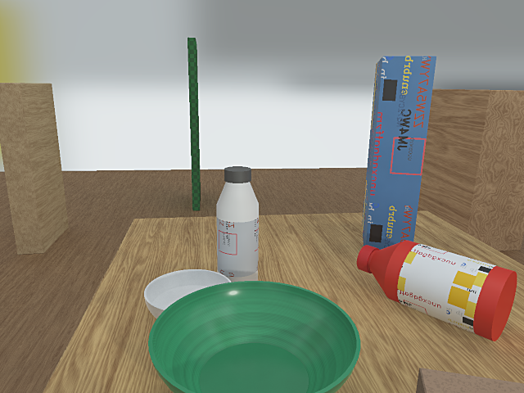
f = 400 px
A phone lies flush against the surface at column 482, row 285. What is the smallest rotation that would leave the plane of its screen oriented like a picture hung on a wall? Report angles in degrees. ~46 deg
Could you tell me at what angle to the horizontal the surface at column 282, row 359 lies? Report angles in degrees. ~0 deg
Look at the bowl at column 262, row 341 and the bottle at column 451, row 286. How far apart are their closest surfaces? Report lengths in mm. ~93 mm
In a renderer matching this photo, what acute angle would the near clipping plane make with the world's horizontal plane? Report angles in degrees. ~75 deg
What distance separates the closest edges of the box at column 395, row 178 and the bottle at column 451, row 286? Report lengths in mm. ~49 mm
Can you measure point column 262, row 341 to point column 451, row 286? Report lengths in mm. ~180 mm
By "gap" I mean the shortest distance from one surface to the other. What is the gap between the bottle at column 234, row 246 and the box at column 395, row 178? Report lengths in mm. ~149 mm
